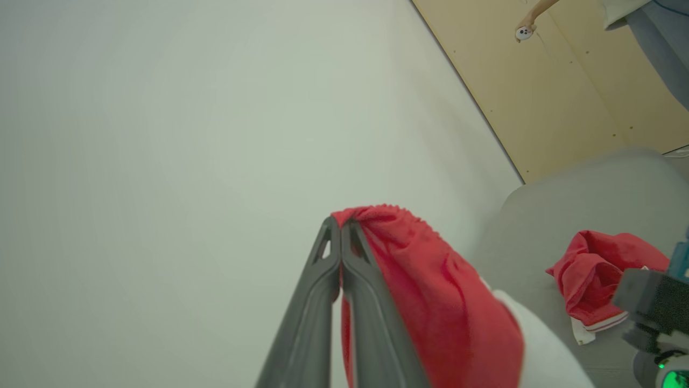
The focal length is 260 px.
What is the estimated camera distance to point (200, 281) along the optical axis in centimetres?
61.9

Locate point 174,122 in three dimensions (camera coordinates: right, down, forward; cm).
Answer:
(-46.8, -22.8, 70.7)

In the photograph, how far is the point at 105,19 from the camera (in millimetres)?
674

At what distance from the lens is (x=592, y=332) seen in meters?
0.43

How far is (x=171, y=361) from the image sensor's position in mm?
539

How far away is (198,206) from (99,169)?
22.6 centimetres

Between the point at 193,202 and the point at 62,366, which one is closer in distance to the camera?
the point at 62,366

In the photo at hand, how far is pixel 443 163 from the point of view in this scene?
135.4cm

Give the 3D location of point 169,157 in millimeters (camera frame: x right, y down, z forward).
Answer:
(-457, -124, 672)

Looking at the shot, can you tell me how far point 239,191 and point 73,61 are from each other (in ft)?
1.71

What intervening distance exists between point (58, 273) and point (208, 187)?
34.8 centimetres

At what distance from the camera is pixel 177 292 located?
0.59 metres

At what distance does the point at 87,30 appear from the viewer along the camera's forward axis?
2.119ft

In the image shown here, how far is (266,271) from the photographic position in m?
0.71

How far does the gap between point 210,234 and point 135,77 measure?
48.3 cm

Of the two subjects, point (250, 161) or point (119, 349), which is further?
point (250, 161)

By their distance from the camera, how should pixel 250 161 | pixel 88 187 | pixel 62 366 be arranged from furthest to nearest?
pixel 250 161, pixel 88 187, pixel 62 366

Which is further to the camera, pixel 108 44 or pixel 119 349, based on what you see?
pixel 108 44

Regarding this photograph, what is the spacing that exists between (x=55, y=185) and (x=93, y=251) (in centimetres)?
16.8

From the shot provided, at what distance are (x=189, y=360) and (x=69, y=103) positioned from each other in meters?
0.67

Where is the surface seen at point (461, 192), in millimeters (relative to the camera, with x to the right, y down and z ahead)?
(611, -68, 1359)

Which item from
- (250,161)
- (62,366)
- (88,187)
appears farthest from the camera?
(250,161)

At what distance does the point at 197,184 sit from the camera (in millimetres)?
687
